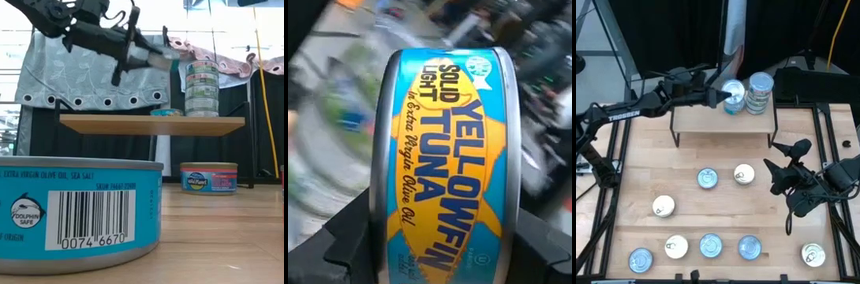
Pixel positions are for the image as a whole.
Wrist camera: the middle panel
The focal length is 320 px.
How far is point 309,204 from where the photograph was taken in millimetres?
223

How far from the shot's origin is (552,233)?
73 millimetres

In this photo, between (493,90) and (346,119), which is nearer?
(493,90)

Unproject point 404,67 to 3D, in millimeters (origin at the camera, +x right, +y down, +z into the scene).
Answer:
(-7, -19, 82)

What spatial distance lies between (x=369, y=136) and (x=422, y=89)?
0.395 ft

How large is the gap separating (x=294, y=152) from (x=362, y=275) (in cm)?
17.7

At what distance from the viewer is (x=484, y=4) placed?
3471mm

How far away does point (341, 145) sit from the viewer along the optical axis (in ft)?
0.651

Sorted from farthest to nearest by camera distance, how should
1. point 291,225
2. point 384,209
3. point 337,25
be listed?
1. point 337,25
2. point 291,225
3. point 384,209

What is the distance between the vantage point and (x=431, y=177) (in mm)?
71

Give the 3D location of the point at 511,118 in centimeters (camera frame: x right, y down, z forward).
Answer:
(1.8, -0.5, 7.5)

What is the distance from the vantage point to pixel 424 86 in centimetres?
7.9

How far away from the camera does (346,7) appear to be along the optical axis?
3.492 m

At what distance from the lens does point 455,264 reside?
0.077 meters

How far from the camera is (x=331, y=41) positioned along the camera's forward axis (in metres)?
2.734

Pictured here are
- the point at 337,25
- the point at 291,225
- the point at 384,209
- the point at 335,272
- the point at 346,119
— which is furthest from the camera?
the point at 337,25

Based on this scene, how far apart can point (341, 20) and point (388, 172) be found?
11.376 feet

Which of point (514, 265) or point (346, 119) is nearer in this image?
point (514, 265)

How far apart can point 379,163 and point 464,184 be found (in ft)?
0.065

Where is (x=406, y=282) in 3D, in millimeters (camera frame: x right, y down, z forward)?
(-6, 36, 80)

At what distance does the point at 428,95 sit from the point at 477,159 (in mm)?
19

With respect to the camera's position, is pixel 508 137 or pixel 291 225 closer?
pixel 508 137
